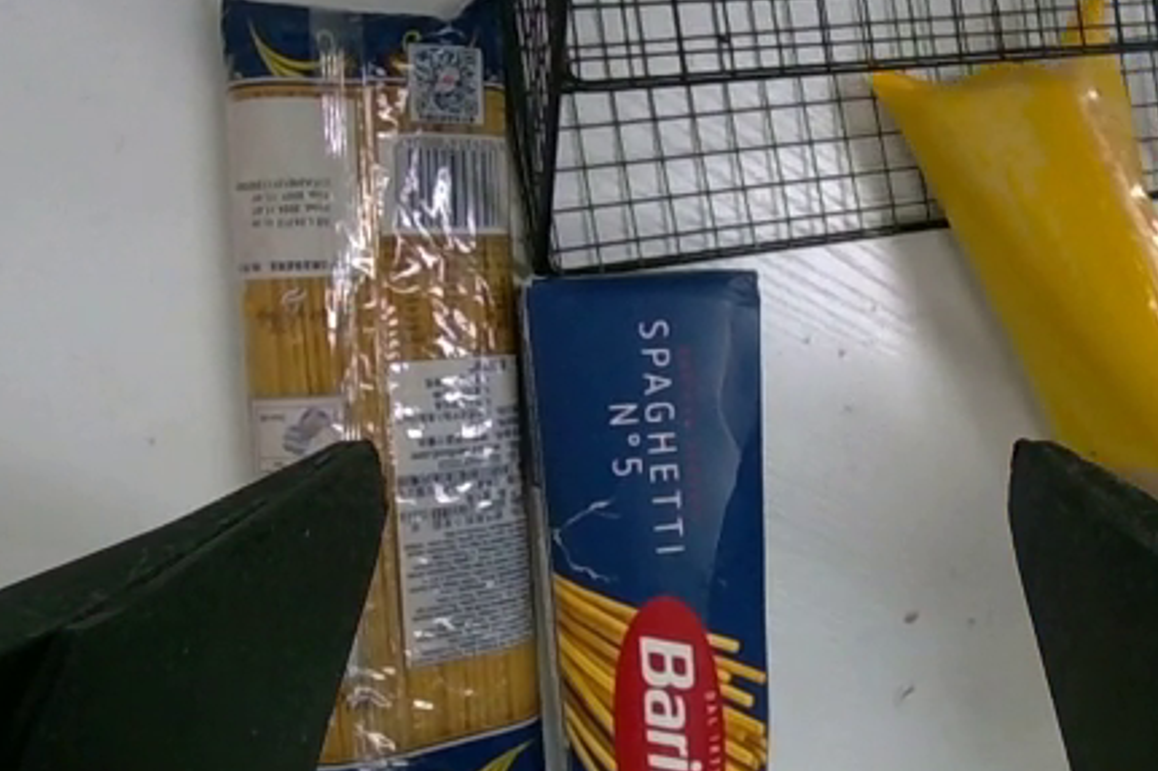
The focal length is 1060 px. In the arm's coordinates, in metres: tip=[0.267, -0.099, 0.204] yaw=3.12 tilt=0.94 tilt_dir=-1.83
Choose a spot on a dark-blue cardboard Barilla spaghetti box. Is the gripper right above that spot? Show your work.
Dark-blue cardboard Barilla spaghetti box: at (648, 415)
Going straight down, the gripper lands at: (542, 410)
Error right in the picture ≈ 0.030 m
Error up in the picture ≈ -0.002 m
Picture right, in the arm's axes = (cos(yaw), sin(yaw)) = (cos(3.12), sin(3.12)) = (-1.000, 0.022)
Picture up, in the arm's axes = (-sin(yaw), cos(yaw)) = (-0.022, -1.000)
Move = error right * picture right + error up * picture up = 0.030 * (-1.000, 0.022) + (-0.002) * (-0.022, -1.000) = (-0.030, 0.003) m
Target = tip + move = (0.267, -0.099) + (-0.030, 0.003) = (0.237, -0.096) m
Distance to move = sqrt((-0.030)^2 + 0.003^2) = 0.030 m
Lined up (within 0.02 m)? 0.030 >= 0.02, so no
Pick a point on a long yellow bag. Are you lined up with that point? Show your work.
Long yellow bag: at (1025, 146)
Going straight down, the gripper lands at: (542, 410)
Error right in the picture ≈ 0.154 m
Error up in the picture ≈ 0.082 m
Picture right, in the arm's axes = (cos(yaw), sin(yaw)) = (cos(3.12), sin(3.12)) = (-1.000, 0.022)
Picture up, in the arm's axes = (-sin(yaw), cos(yaw)) = (-0.022, -1.000)
Move = error right * picture right + error up * picture up = 0.154 * (-1.000, 0.022) + 0.082 * (-0.022, -1.000) = (-0.156, -0.079) m
Target = tip + move = (0.267, -0.099) + (-0.156, -0.079) = (0.111, -0.178) m
Distance to move = sqrt((-0.156)^2 + (-0.079)^2) = 0.175 m
Lined up (within 0.02 m)? 0.175 >= 0.02, so no
